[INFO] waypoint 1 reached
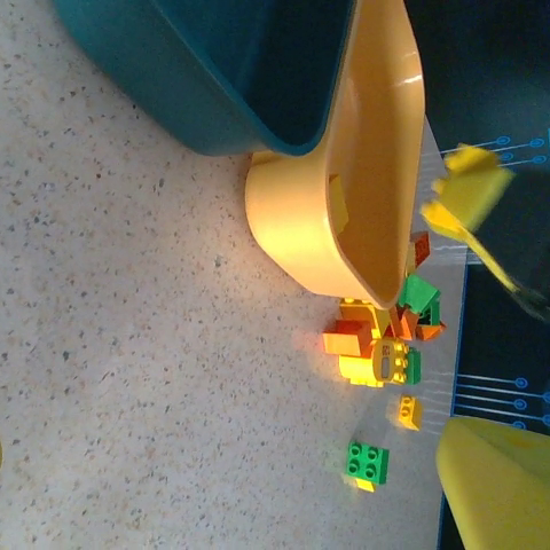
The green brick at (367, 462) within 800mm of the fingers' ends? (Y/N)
Y
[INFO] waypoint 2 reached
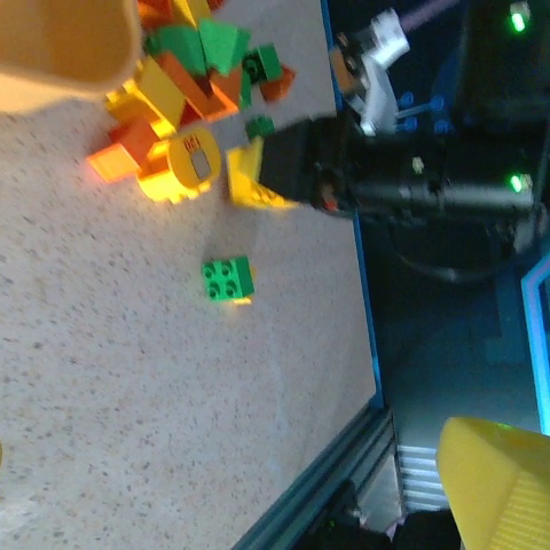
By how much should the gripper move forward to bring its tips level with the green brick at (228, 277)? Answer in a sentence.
For the fingertips to be even with the green brick at (228, 277), the arm must advance 237mm.
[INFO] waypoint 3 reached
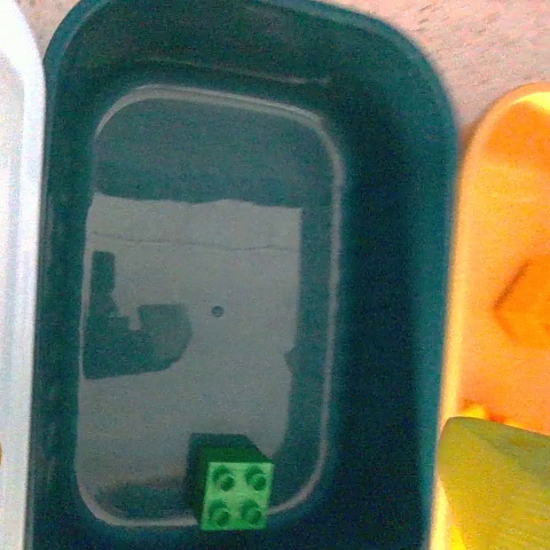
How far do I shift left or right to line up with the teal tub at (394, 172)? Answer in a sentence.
The lateral shift required before the jaws line up with the teal tub at (394, 172) is 82mm to the right.
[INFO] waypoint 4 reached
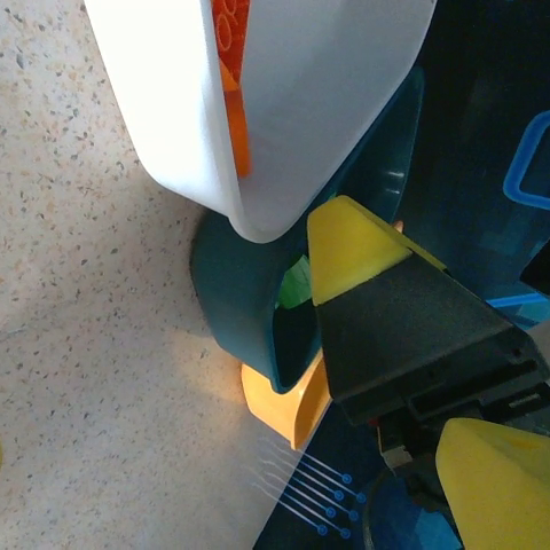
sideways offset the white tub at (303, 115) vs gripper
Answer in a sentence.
The sideways correction needed to align the end effector with the white tub at (303, 115) is 50mm to the right.
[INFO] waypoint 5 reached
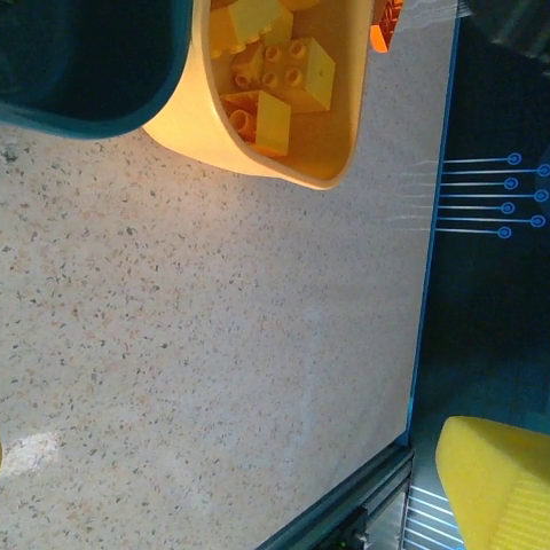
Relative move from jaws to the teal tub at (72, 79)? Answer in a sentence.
The hand-frame displacement from the fingertips to the teal tub at (72, 79) is 64mm to the left, 61mm up and 141mm forward.
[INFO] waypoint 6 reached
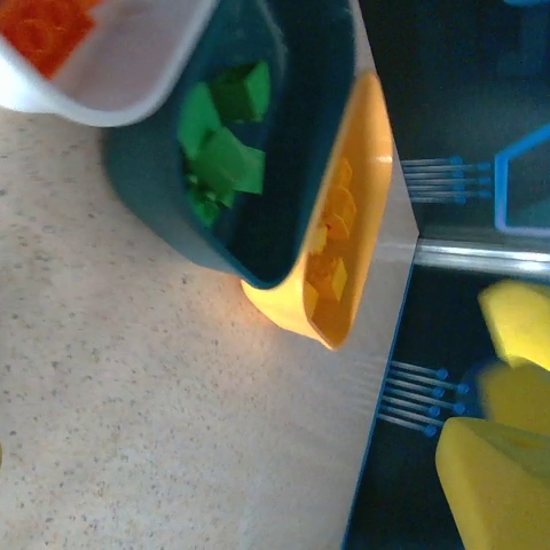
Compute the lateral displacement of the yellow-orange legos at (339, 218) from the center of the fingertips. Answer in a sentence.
Measured sideways from the fingers, the position of the yellow-orange legos at (339, 218) is 120mm to the right.
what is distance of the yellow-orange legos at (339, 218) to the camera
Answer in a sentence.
The yellow-orange legos at (339, 218) sits 441mm from the camera.
